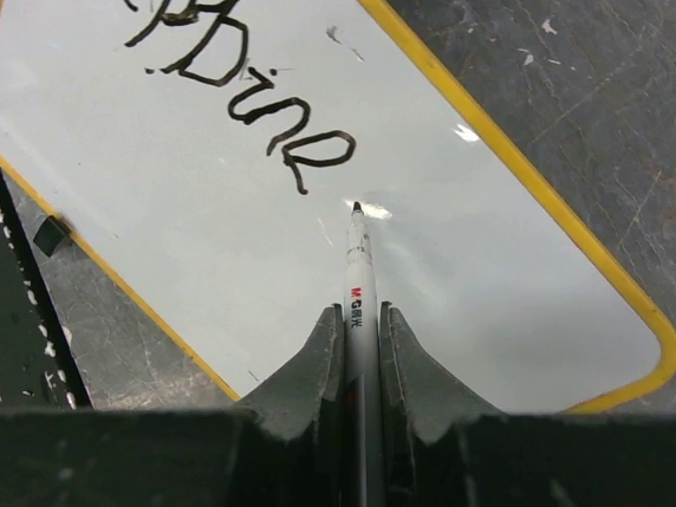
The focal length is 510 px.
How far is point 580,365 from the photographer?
0.604ft

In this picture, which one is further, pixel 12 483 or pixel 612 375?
pixel 612 375

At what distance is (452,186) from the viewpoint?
0.177m

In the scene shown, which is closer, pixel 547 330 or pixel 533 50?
pixel 547 330

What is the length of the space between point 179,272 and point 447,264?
0.464 feet

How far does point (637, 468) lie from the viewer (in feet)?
0.101

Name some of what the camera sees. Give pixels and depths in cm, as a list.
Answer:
- marker (358, 253): 16.8 cm

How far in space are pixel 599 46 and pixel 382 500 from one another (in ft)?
1.105

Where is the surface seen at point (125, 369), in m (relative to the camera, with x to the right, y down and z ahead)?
(-0.129, 0.071, 0.318)

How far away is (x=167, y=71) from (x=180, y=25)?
0.066ft

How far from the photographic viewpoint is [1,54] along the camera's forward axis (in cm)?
24.8

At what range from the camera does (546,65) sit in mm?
323

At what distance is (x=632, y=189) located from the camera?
12.85 inches

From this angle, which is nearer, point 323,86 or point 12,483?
point 12,483

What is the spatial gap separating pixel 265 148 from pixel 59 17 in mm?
106

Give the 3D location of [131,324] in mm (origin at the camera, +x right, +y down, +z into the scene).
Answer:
(-125, 43, 318)

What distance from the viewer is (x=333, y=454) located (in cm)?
9.2

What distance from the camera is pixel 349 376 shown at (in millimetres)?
118
